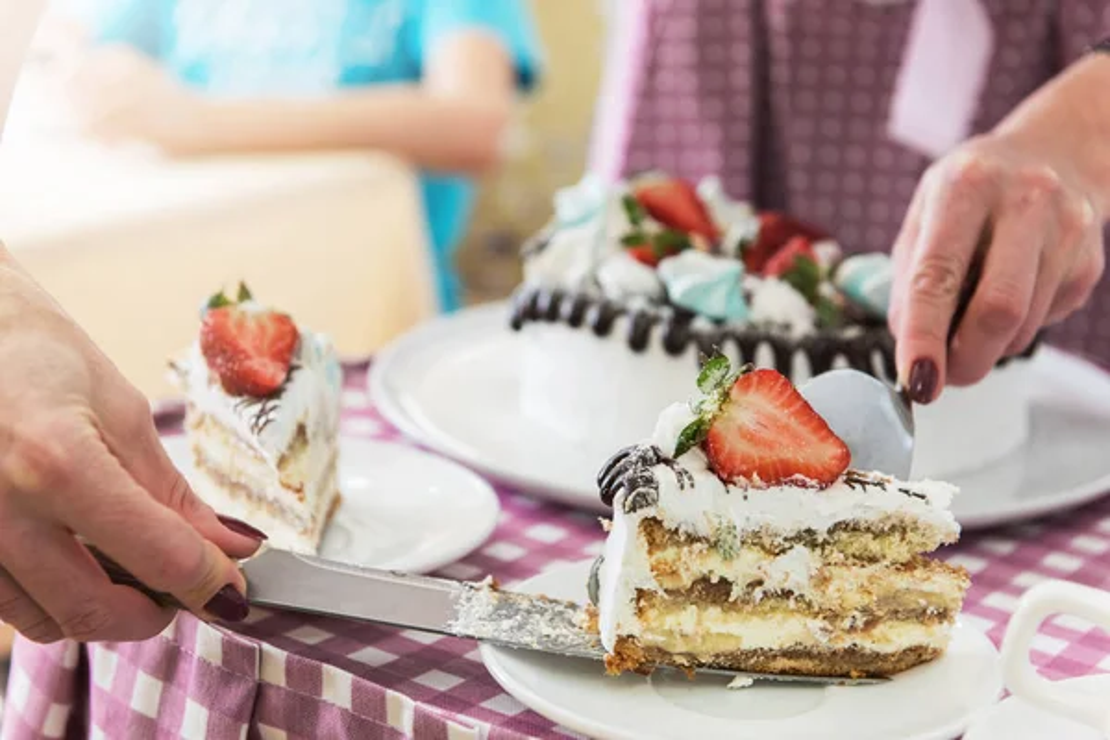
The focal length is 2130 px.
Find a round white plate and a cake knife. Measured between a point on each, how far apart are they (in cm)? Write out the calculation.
Round white plate: pixel (396, 505), depth ≈ 78.9 cm
Cake knife: pixel (426, 607), depth ≈ 68.0 cm
Difference across the image ≈ 3.1 cm
Depth difference = 78.9 − 68.0 = 10.9 cm
Distance = √(difference across the image² + depth difference²) = √(3.1² + 10.9²) = 11.3 cm
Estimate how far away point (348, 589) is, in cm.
68.4
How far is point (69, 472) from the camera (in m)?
0.603
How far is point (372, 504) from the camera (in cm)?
79.3
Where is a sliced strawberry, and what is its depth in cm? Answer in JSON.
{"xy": [772, 435], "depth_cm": 66.4}
